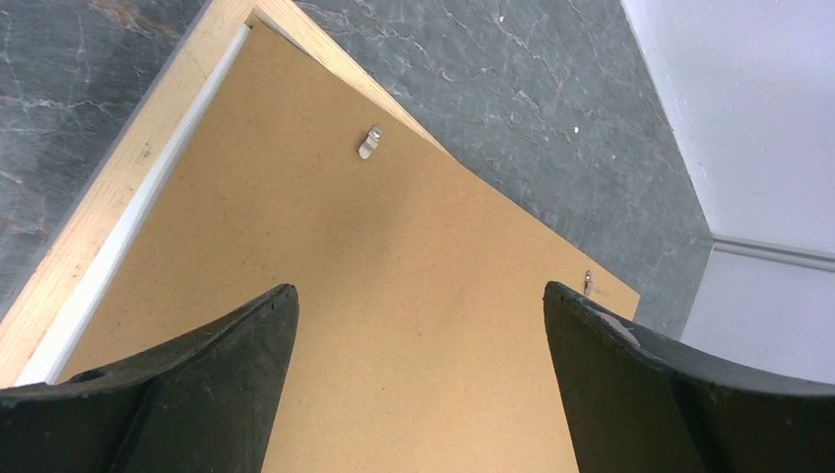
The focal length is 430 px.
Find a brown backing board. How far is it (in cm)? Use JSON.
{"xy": [418, 261], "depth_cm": 32.0}
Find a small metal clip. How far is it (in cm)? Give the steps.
Position in the image: (375, 133)
Edges: (361, 158), (379, 127)
Apparent size = √((379 - 361)² + (158 - 127)²) = 36 px
Physical size ≈ 2.3 cm
Distance = focal length · physical size / apparent size = 430 · 2.3 / 36 = 27.5 cm
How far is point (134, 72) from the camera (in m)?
0.194
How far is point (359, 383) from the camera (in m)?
0.297
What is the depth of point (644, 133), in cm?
56.4
